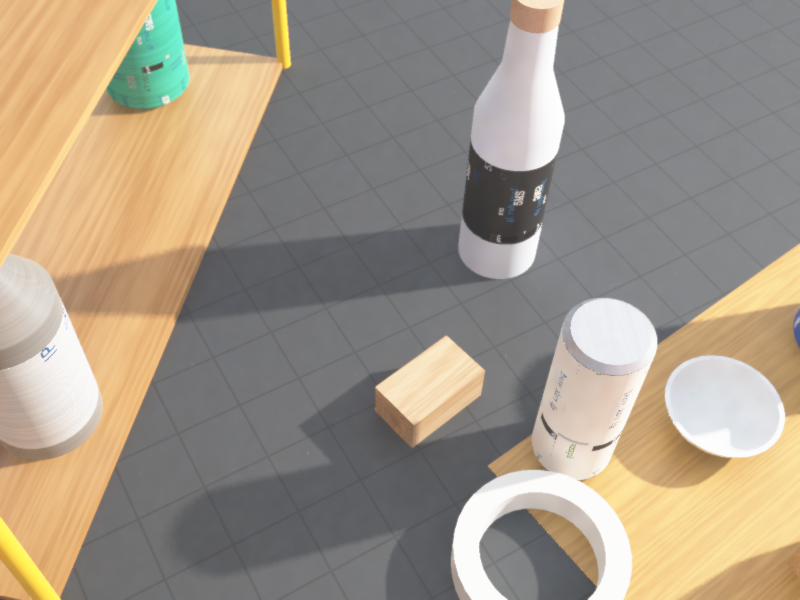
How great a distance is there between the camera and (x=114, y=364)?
657 millimetres

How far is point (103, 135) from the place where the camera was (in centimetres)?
79.5

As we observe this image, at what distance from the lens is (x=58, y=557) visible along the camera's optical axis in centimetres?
57.2

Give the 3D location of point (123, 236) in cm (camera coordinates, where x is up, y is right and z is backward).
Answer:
(4.9, -21.3, -72.8)

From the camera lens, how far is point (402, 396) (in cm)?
61.9

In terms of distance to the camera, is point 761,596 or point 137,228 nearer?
point 761,596

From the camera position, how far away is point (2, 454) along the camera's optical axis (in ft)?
2.01

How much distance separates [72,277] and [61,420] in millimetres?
150

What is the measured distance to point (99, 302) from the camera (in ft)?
2.26

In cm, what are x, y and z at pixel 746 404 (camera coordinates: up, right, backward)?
(-7.2, 23.8, -64.9)

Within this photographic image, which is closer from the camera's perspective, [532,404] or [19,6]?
[19,6]

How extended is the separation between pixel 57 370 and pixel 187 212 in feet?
0.72

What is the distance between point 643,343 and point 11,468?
402 mm

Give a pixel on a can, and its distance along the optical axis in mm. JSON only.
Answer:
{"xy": [592, 386], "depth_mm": 527}

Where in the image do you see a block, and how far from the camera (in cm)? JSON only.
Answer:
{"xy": [429, 391], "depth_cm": 62.1}

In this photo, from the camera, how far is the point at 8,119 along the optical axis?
483 mm

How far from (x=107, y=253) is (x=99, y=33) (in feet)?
0.75

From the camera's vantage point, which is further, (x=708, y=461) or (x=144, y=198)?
(x=144, y=198)

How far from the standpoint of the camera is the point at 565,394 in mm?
548
